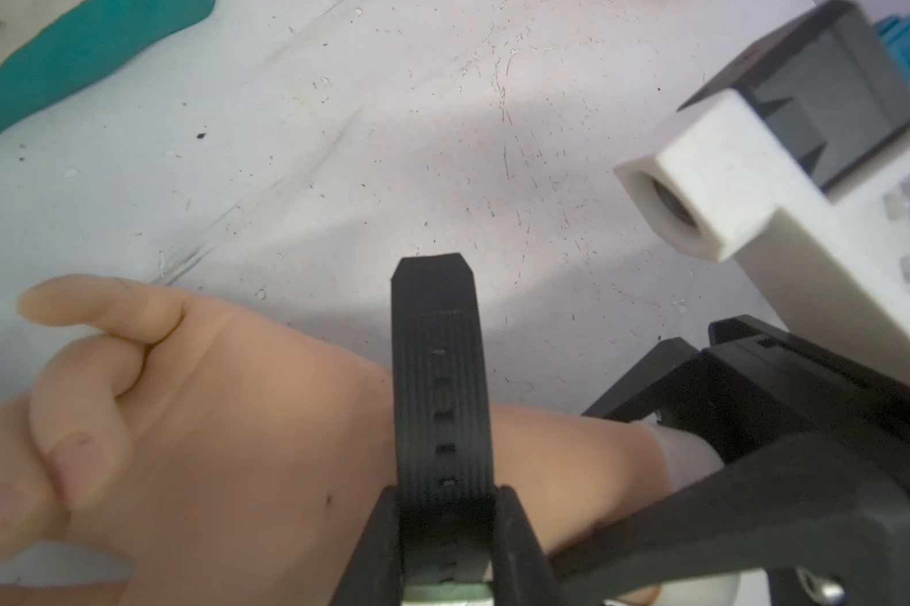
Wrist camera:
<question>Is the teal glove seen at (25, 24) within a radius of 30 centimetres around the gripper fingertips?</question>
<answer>yes</answer>
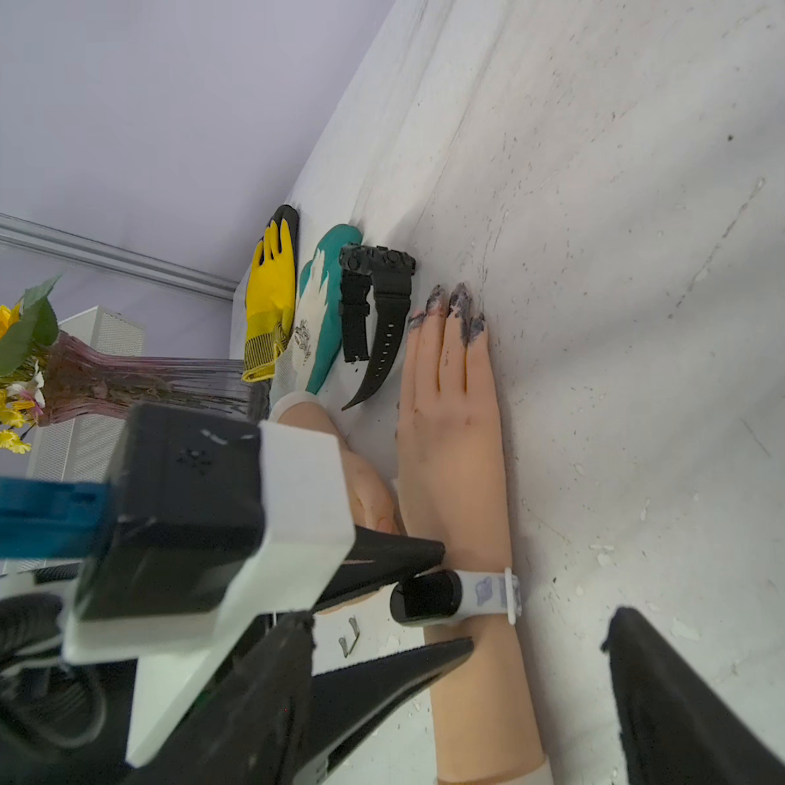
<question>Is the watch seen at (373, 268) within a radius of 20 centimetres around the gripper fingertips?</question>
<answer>no</answer>
